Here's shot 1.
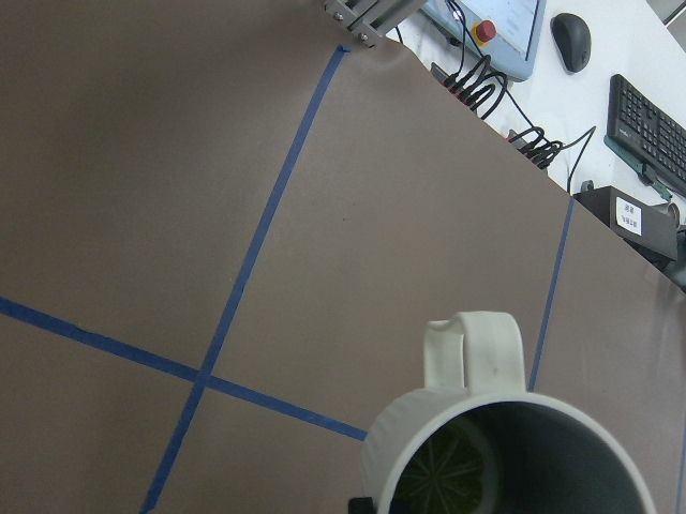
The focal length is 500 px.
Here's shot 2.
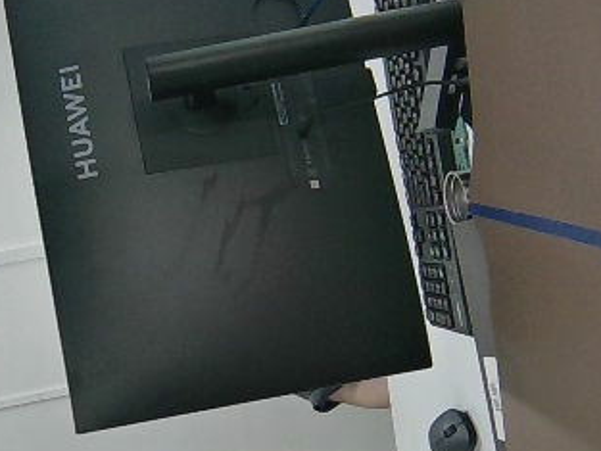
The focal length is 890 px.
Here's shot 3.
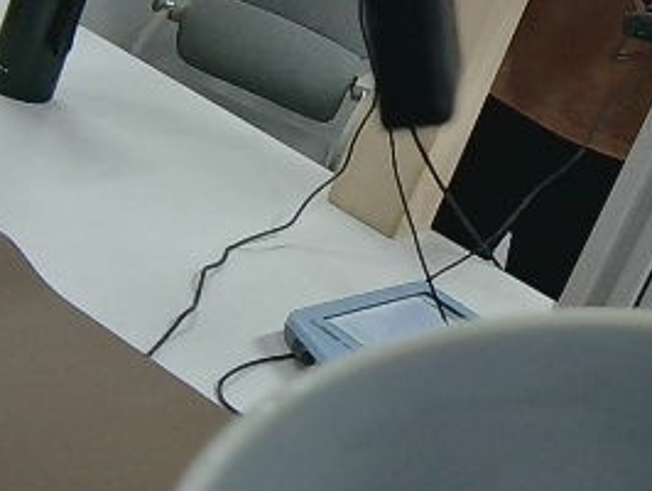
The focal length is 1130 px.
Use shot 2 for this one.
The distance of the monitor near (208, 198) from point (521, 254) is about 27.1 centimeters.
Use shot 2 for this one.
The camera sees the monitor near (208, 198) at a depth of 78.2 centimeters.
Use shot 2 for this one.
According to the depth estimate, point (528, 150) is 61.9 centimeters from the camera.
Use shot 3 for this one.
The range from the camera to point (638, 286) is 47.2 centimeters.
